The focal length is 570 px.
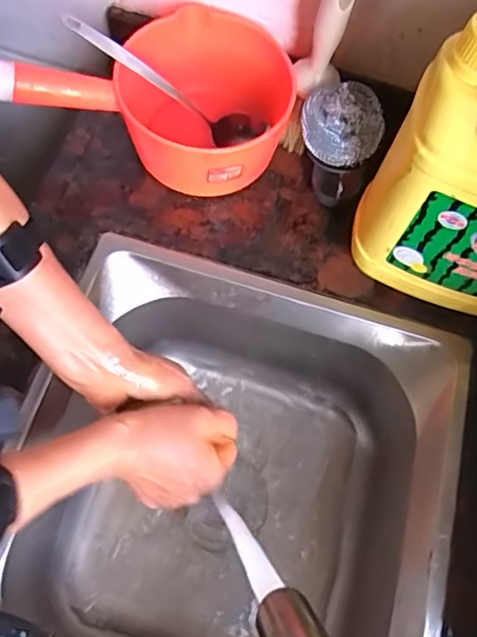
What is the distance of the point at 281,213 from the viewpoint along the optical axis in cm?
60.5

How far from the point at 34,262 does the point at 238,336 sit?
1.026ft

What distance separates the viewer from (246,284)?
582 millimetres

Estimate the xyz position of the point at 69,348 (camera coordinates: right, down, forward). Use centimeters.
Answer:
(-13.6, 2.3, 47.2)

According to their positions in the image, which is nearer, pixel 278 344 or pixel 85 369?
pixel 85 369

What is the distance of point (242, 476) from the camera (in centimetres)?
70.6

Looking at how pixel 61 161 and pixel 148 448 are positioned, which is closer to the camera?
pixel 148 448

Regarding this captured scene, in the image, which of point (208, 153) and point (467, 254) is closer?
point (467, 254)

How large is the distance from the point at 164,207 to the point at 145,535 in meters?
0.37

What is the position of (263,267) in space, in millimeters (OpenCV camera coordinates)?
(26, -54, 583)

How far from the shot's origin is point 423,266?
497 mm

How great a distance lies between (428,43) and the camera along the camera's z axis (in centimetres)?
53.0

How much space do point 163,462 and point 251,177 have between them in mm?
298

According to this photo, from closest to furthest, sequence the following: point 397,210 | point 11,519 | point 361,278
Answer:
point 11,519, point 397,210, point 361,278

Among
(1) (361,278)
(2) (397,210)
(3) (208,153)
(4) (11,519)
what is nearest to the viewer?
(4) (11,519)

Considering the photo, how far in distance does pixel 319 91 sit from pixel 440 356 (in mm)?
284

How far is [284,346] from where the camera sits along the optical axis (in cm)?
70.1

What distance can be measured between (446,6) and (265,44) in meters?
0.18

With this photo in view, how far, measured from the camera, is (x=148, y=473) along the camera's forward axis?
1.586 feet

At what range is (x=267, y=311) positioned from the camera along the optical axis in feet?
1.96

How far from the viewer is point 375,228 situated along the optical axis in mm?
497

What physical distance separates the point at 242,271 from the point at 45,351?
0.681ft

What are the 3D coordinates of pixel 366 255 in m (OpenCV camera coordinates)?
(0.121, -0.060, 0.531)
